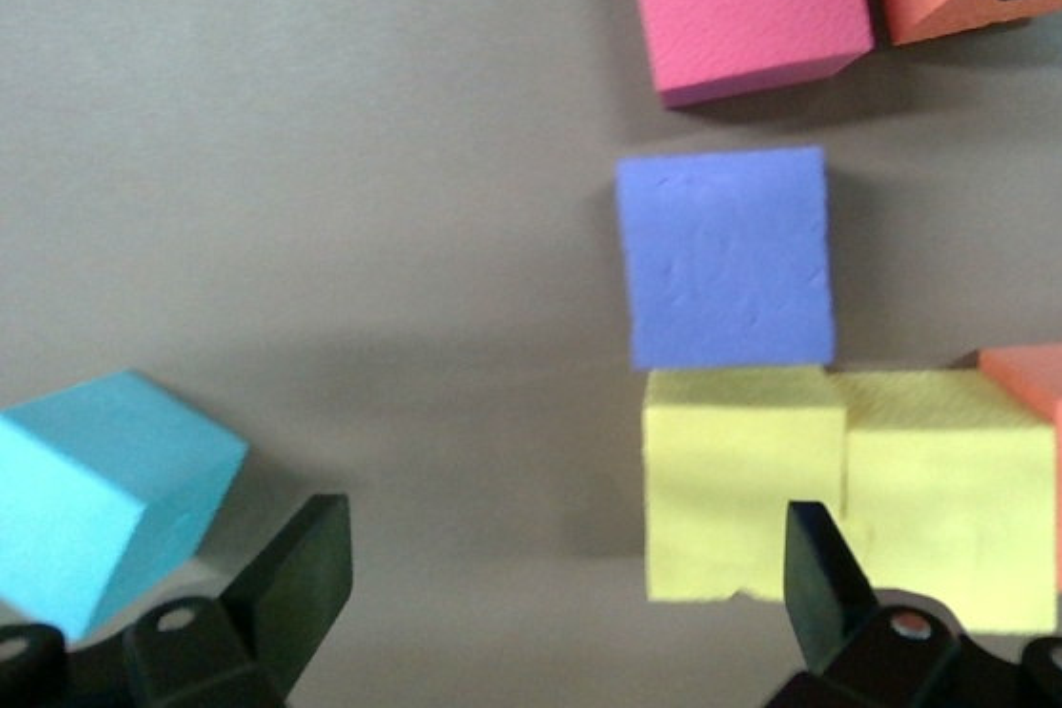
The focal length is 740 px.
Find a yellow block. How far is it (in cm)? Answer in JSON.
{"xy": [744, 441], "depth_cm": 21.5}
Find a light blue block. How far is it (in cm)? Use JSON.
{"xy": [117, 474], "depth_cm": 24.7}
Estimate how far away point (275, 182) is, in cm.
28.4
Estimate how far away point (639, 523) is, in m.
0.28
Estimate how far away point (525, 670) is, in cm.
29.6
